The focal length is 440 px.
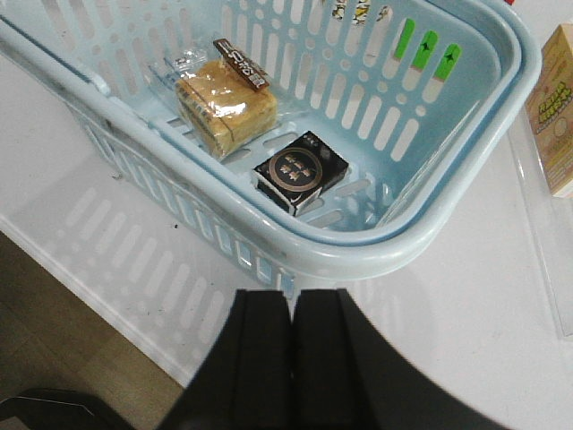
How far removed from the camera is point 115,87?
404mm

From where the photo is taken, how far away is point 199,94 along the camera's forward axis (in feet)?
1.316

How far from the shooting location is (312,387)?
79 millimetres

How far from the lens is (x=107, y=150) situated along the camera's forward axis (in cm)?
36.6

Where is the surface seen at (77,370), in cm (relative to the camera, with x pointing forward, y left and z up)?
(106.3, 49.3, -39.6)

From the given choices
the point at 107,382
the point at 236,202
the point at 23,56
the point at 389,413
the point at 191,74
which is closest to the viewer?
the point at 389,413

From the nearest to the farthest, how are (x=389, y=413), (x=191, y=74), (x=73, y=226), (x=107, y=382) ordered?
(x=389, y=413)
(x=73, y=226)
(x=191, y=74)
(x=107, y=382)

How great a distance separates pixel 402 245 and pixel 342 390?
0.125 meters

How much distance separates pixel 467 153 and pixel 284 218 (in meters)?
0.102

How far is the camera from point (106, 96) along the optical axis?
22.8cm

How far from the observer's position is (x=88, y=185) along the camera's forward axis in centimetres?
40.7

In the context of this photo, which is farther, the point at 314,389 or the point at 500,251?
the point at 500,251

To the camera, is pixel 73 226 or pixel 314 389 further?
pixel 73 226

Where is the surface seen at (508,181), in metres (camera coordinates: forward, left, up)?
(0.451, -0.228, 0.024)

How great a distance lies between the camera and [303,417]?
0.073 meters

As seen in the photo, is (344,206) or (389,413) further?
(344,206)

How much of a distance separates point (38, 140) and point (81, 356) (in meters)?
0.823

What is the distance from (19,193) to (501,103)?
39.1 centimetres

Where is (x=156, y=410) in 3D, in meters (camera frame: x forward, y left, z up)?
(1.036, 0.297, -0.480)

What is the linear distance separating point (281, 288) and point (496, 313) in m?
0.193

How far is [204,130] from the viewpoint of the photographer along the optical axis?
40.3 centimetres

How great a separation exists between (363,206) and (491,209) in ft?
0.426

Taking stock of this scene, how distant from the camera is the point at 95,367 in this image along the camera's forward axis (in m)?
1.070
